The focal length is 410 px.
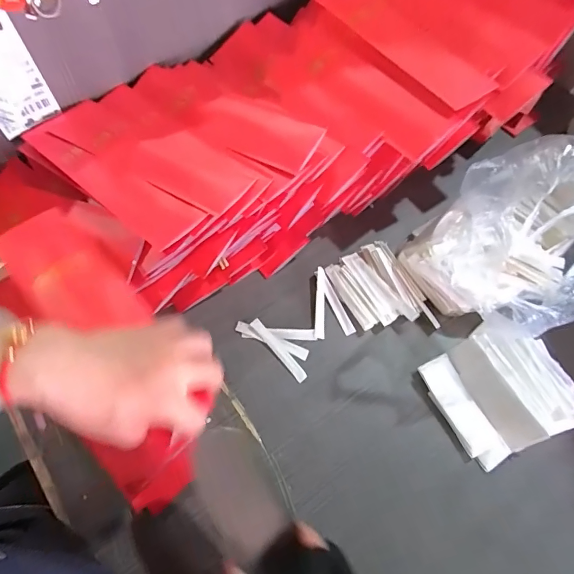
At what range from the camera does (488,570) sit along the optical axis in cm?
39.2

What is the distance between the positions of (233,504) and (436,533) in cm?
20.6

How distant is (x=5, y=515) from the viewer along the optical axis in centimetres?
38.5

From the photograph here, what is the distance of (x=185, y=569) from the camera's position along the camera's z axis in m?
0.373

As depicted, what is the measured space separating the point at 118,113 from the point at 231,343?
0.329 meters

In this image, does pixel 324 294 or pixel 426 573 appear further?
pixel 324 294

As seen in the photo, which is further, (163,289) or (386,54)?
(386,54)

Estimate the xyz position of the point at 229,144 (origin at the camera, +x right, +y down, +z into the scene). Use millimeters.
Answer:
(-70, -170, 492)

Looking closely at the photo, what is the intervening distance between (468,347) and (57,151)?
544 mm

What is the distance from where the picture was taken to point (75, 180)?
18.65 inches

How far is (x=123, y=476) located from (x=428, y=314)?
38.7cm

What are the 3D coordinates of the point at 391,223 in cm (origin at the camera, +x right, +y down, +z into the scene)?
(14.7, -9.0, 58.4)

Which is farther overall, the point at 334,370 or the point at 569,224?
the point at 569,224

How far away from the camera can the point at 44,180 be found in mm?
509

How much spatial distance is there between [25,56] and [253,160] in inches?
11.33

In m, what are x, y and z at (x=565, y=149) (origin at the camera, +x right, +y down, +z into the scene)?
(0.329, -0.162, 0.494)

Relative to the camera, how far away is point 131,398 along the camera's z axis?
0.276 m

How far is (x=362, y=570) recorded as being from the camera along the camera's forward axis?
1.262 feet

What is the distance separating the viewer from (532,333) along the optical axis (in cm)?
40.8

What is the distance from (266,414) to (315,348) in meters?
0.097

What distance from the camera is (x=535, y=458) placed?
0.445 m

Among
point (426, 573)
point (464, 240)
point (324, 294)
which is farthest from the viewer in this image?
point (324, 294)

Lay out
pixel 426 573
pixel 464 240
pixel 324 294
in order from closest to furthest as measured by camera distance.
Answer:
1. pixel 426 573
2. pixel 464 240
3. pixel 324 294
